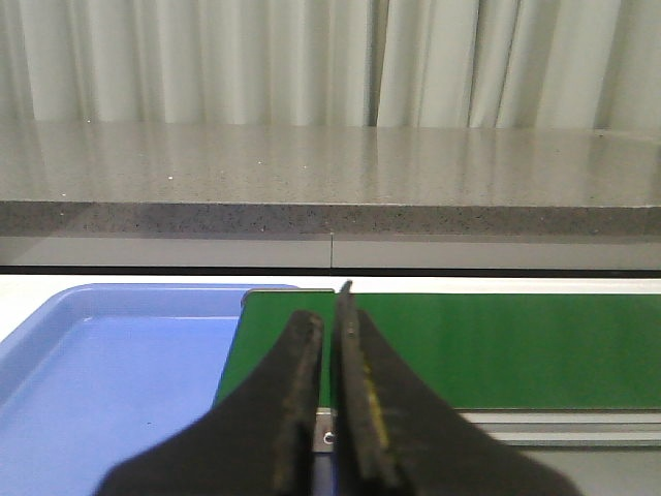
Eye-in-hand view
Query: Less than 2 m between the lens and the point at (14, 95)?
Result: yes
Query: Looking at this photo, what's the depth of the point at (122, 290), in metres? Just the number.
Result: 0.524
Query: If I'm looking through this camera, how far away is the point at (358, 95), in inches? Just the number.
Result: 45.4
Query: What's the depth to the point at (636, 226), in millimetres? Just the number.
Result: 617
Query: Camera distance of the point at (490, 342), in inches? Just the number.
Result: 14.8
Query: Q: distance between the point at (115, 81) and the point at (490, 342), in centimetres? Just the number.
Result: 109.3
